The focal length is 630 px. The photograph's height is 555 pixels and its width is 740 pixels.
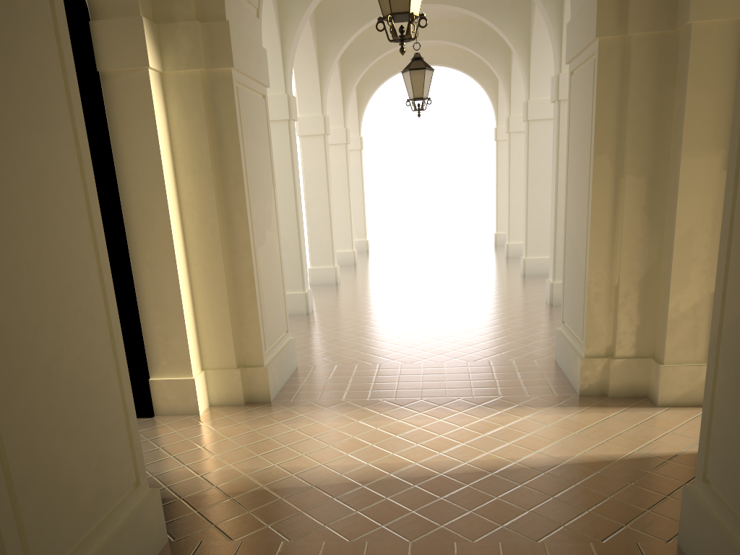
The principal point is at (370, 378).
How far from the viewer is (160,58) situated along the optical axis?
6.30 metres

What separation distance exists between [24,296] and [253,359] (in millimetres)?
4229

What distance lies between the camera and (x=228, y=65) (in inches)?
251

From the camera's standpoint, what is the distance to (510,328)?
1030cm

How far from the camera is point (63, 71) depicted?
353cm

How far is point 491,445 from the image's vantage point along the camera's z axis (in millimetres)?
5850

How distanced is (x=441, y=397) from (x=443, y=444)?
136 centimetres

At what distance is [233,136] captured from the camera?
6.61 meters

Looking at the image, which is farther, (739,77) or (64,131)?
(64,131)

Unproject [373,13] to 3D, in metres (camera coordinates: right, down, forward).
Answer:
(0.07, -8.21, 14.22)

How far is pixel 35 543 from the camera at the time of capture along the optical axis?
10.3 feet

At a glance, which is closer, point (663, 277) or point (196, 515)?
point (196, 515)

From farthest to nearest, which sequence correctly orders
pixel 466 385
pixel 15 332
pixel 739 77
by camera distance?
pixel 466 385 > pixel 739 77 > pixel 15 332

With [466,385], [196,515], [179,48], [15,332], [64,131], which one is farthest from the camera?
[466,385]

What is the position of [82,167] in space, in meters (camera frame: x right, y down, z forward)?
(-1.67, -1.23, 3.67)

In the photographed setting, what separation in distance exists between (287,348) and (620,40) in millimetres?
4994

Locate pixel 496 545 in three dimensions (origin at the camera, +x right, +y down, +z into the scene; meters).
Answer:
(0.85, 1.13, 4.25)

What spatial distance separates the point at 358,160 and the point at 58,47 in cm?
1992

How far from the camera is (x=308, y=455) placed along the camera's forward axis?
5.86 meters

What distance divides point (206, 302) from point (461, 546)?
13.8ft

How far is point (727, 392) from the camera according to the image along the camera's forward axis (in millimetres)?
3500

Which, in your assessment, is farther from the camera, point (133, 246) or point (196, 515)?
point (133, 246)

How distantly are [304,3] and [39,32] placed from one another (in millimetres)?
8907
